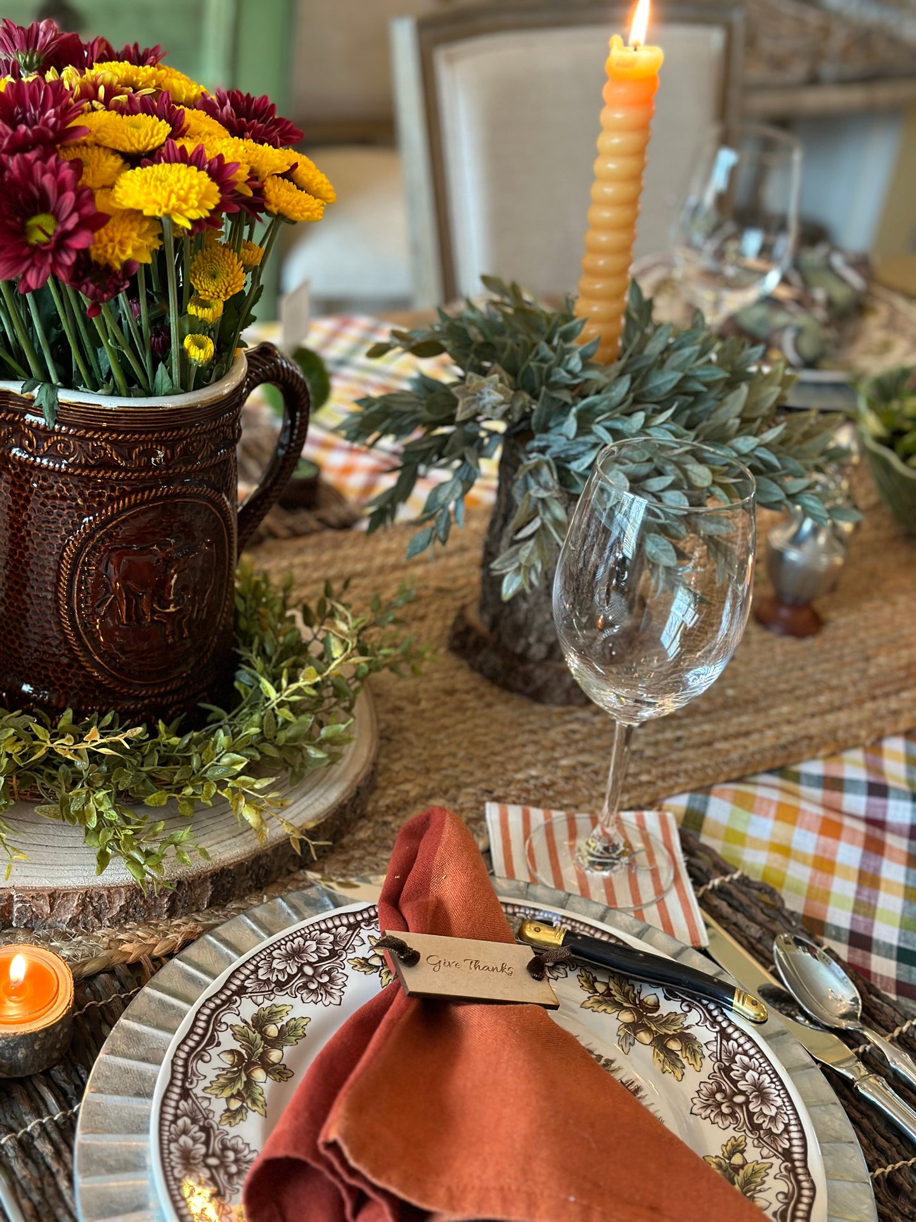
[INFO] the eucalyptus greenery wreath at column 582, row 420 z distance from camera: 89.4 cm
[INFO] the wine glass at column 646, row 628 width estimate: 8.4 cm
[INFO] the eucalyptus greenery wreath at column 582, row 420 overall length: 25.2 cm
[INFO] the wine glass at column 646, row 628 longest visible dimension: 21.2 cm
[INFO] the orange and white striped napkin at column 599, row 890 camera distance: 84.4 cm
